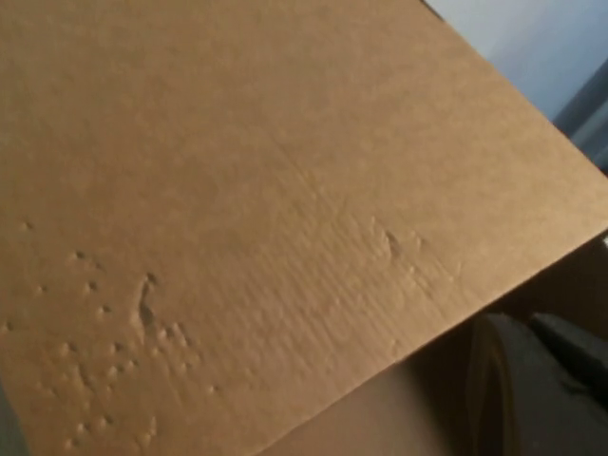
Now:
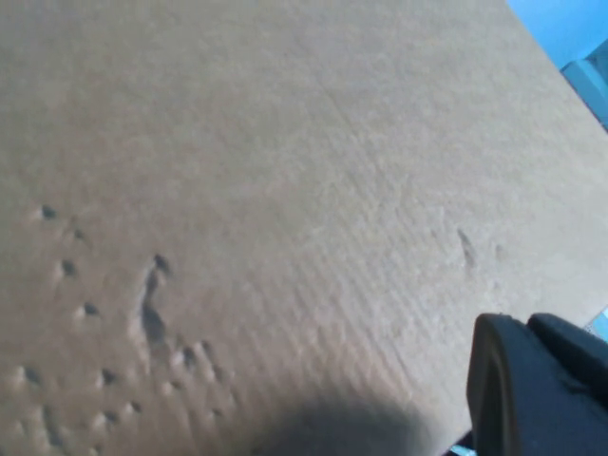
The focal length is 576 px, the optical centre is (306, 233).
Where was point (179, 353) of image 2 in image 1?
[162, 331]
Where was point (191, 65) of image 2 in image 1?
[173, 146]
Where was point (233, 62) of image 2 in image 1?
[204, 138]
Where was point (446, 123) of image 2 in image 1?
[383, 152]
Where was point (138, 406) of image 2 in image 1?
[136, 362]
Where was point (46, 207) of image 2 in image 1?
[78, 252]
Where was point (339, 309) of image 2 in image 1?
[279, 297]
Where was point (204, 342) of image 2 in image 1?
[179, 323]
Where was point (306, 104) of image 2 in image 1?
[261, 158]
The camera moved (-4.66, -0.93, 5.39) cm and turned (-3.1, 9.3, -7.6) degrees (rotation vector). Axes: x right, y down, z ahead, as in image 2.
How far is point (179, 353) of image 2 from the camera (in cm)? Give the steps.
In image 1: (162, 331)
Lens distortion: small
Without the rotation = (162, 331) rotated by (3.1, -9.3, 7.6) degrees = (49, 277)
Disparity in x = 49 - 179 = -130 px
Pixels from centre = 49 - 306 = -257 px
Depth = (focal length · move right - pixels from centre · move ahead) / disparity = (576 · (-4.66) - (-257) · 5.39) / (-130) = (-2684.16 - (-1385.23)) / (-130) = -1298.93 / (-130) = 10.0 cm
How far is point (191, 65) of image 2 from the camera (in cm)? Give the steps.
In image 1: (173, 146)
Lens distortion: small
Without the rotation = (173, 146) rotated by (3.1, -9.3, 7.6) degrees = (84, 84)
Disparity in x = 84 - 191 = -107 px
Pixels from centre = 84 - 306 = -222 px
Depth = (focal length · move right - pixels from centre · move ahead) / disparity = (576 · (-4.66) - (-222) · 5.39) / (-107) = (-2684.16 - (-1196.58)) / (-107) = -1487.58 / (-107) = 13.9 cm
